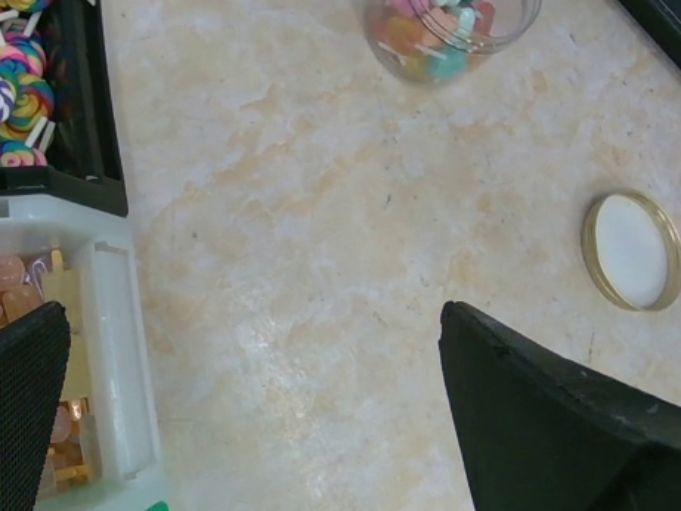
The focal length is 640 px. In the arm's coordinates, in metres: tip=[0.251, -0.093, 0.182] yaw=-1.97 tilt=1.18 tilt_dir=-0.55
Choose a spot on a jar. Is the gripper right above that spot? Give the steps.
Jar: at (454, 8)
Going straight down, the gripper lands at: (145, 365)
Offset right in the picture ≈ 0.167 m
Offset up in the picture ≈ 0.207 m
Picture right, in the arm's axes = (cos(yaw), sin(yaw)) = (cos(-1.97), sin(-1.97)) = (-0.389, -0.921)
Picture up, in the arm's axes = (-sin(yaw), cos(yaw)) = (0.921, -0.389)
Move = offset right · picture right + offset up · picture up = 0.167 · (-0.389, -0.921) + 0.207 · (0.921, -0.389) = (0.126, -0.234) m
Goal = tip + move = (0.251, -0.093) + (0.126, -0.234) = (0.377, -0.327) m
Length of the move = √(0.126² + (-0.234)²) = 0.266 m
Lined up (within 0.02 m)? 0.266 ≥ 0.02, so no
